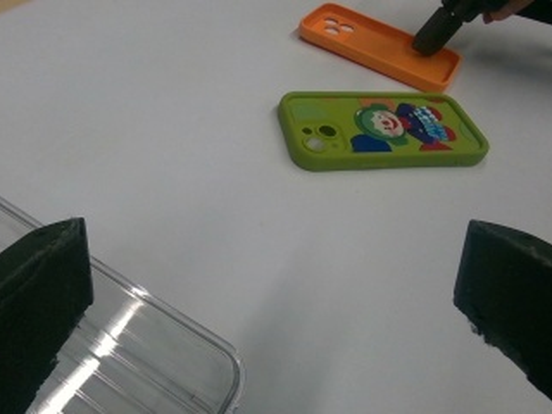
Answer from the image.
Q1. The surface at x=430, y=345 and the surface at x=188, y=92: distance? Report lengths in millimetres. Answer in a sentence.
A1. The Euclidean distance from the surface at x=430, y=345 to the surface at x=188, y=92 measures 240 millimeters.

Q2. Depth reading at the surface at x=185, y=197? Report lengths in millimetres. Tell me briefly.
A2. The surface at x=185, y=197 sits 226 millimeters from the camera.

Q3. Tell me how far it is between the surface at x=545, y=38 and the surface at x=288, y=114. Report lengths in millimetres. Answer in a sentence.
A3. The straight-line distance between the surface at x=545, y=38 and the surface at x=288, y=114 is 385 millimeters.

Q4. For the surface at x=430, y=345 and the surface at x=464, y=194, which is farther from the camera? Answer in a sentence.
A4. Checking the surface at x=430, y=345 against the surface at x=464, y=194, the farther from the camera turns out to be the surface at x=464, y=194.

Q5. is the surface at x=288, y=114 more distant from the lens than the surface at x=394, y=304
(yes/no)
A5. Yes.

